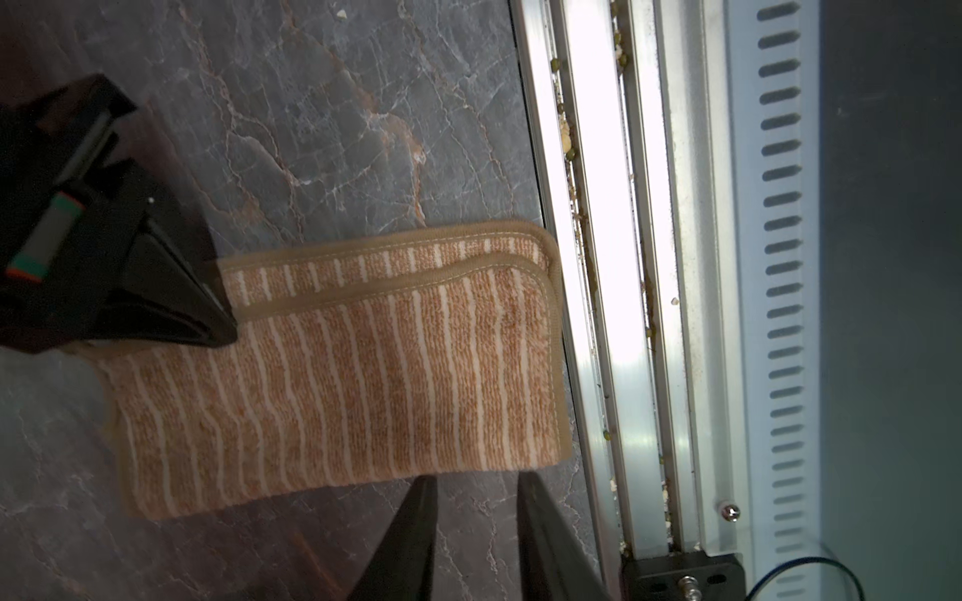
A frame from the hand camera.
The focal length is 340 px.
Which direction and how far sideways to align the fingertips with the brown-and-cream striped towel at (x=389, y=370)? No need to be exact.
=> 5 cm to the left
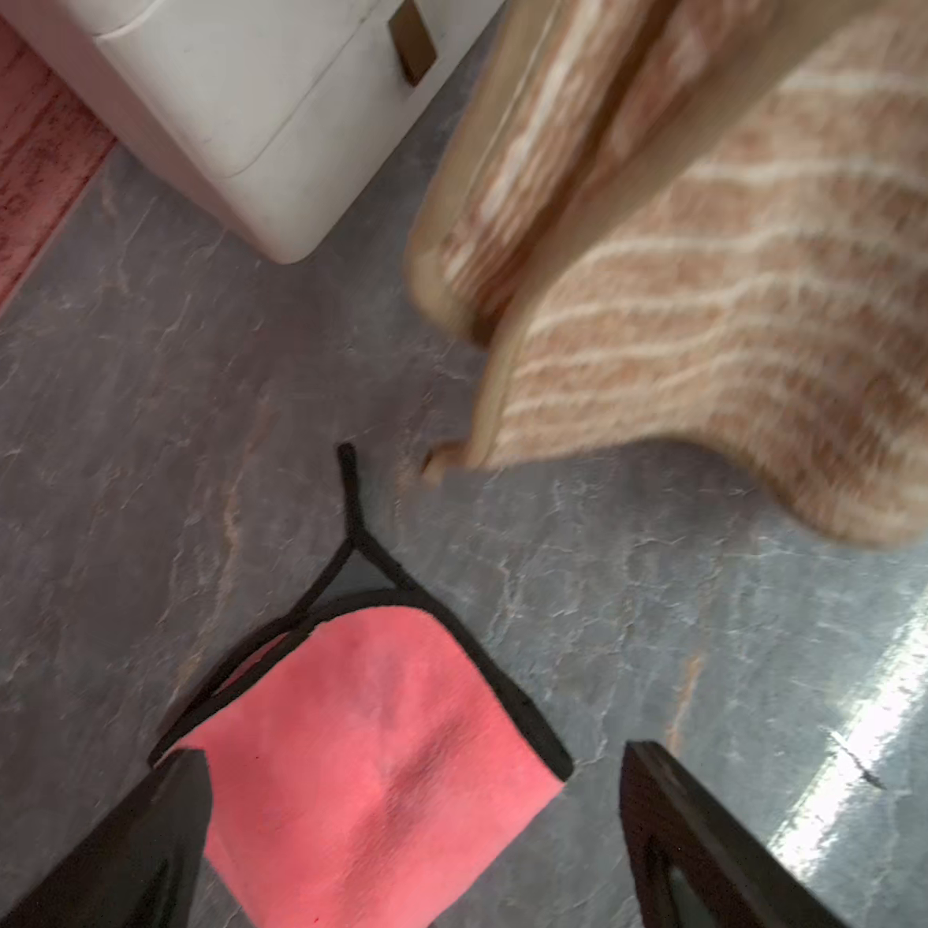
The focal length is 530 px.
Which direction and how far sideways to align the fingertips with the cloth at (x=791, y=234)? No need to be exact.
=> 10 cm to the right
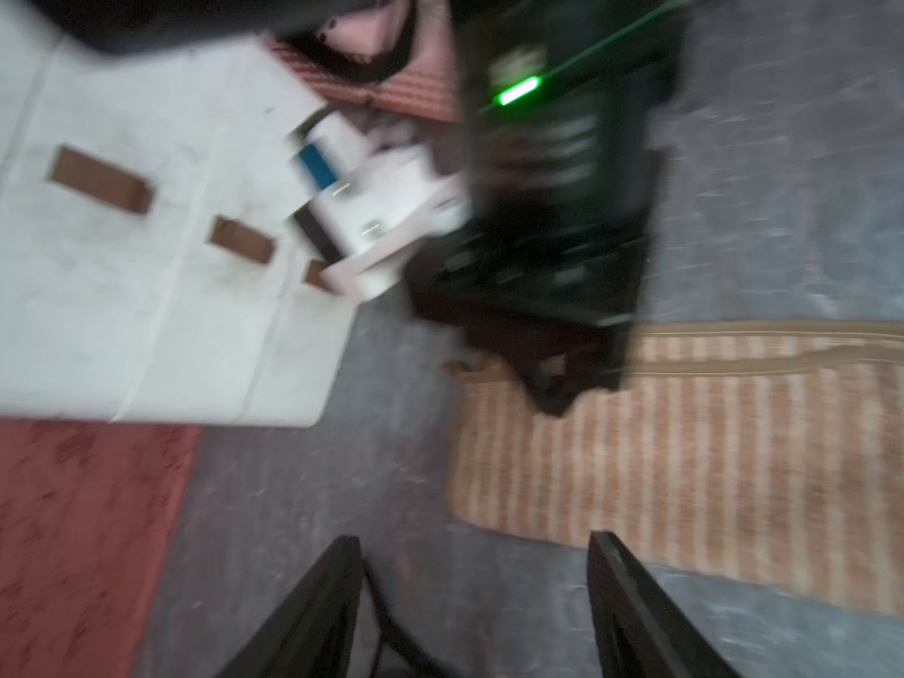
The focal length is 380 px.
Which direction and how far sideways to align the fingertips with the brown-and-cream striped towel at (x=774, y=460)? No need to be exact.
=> 15 cm to the right
